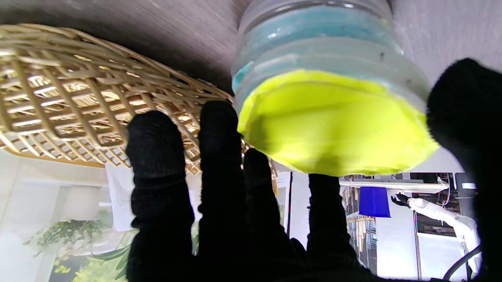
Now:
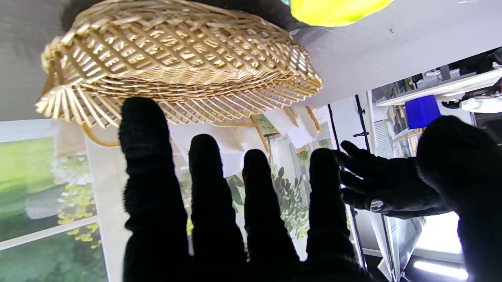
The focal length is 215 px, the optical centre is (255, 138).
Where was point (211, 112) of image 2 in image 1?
hidden
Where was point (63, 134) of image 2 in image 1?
out of view
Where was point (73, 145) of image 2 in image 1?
out of view
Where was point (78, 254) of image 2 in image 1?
out of view
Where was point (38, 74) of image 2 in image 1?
out of view
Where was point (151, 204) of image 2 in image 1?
on the gripper
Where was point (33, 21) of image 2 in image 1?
out of view
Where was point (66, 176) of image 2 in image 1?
out of view
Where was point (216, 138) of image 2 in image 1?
hidden
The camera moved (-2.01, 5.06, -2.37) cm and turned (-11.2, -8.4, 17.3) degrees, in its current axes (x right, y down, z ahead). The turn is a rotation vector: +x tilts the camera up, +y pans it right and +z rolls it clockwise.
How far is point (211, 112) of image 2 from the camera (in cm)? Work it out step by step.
In image 1: hidden, so can't triangulate
Depth by eye ≈ 39.2 cm
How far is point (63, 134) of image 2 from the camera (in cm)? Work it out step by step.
In image 1: out of view, so can't triangulate
Depth by eye ≈ 44.8 cm
